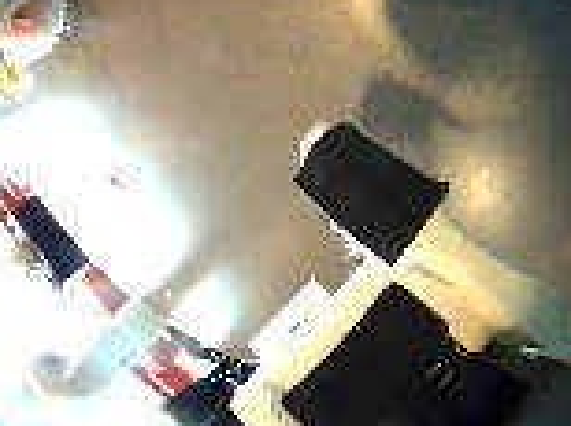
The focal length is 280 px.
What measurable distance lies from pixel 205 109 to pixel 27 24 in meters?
0.126

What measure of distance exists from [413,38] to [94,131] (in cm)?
23.1

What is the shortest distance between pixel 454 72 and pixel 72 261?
4.008ft

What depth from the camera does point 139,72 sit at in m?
0.133

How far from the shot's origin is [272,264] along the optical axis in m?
0.190

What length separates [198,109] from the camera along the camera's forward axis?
13.4 centimetres

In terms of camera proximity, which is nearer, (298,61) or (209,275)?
(298,61)

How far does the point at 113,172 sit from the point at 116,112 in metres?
0.070

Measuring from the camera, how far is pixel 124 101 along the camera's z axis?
0.505 feet

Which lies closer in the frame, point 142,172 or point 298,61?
point 298,61

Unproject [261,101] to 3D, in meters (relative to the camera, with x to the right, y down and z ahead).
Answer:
(-0.009, -0.049, 0.118)

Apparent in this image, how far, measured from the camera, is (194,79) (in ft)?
0.404

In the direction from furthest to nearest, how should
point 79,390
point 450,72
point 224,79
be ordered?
1. point 79,390
2. point 224,79
3. point 450,72

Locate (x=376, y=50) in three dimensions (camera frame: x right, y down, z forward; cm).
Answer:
(3.4, -5.5, 8.7)

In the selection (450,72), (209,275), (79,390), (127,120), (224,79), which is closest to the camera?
(450,72)

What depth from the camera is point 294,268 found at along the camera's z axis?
0.597 feet

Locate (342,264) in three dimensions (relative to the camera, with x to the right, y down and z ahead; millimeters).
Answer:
(32, 29, 161)

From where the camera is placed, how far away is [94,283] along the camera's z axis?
1.302 metres

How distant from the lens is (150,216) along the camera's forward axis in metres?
0.228

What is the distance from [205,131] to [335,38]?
0.083 meters

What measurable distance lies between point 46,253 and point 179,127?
1113 millimetres

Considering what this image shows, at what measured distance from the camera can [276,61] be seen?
0.338 feet

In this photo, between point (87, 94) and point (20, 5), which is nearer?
point (20, 5)
